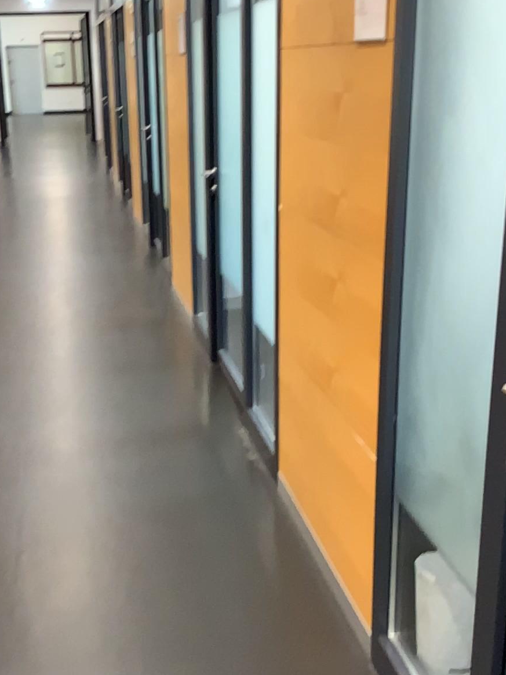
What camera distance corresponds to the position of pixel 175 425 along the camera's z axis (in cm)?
404

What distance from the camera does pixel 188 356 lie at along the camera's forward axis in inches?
192

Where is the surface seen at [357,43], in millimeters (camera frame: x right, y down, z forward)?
(264, -745, 2371)

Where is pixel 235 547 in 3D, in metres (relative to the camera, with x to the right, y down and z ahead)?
(-0.06, 0.70, 3.06)

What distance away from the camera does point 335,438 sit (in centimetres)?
268

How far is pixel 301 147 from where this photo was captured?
258cm

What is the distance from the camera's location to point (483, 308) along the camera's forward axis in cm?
184

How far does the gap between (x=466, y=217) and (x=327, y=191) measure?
692 mm

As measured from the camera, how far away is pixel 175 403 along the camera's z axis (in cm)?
428

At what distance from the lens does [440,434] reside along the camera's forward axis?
198cm

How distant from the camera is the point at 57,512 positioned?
10.8ft

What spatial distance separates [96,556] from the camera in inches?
118

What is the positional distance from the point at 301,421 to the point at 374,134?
98 cm

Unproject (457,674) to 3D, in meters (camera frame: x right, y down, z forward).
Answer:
(0.46, 0.76, 2.11)

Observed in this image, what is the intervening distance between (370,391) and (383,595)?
539mm
